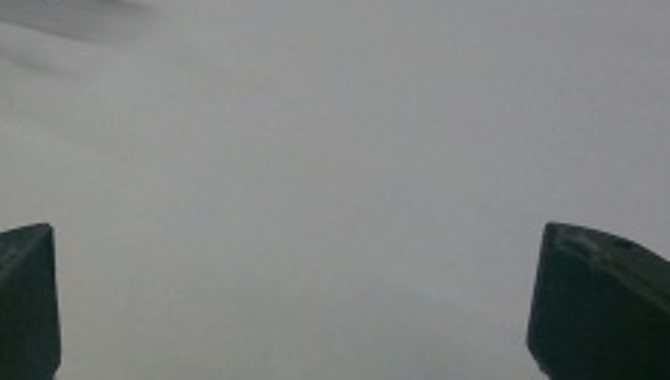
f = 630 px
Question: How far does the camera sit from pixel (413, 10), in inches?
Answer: 11.4 in

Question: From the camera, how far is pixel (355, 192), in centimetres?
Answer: 21.7 cm

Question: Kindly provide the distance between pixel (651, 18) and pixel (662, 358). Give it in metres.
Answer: 0.227 m

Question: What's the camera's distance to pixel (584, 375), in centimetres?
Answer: 9.2 cm

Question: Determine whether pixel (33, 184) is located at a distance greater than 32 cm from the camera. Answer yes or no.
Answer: No

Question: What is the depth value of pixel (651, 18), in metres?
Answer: 0.270 m

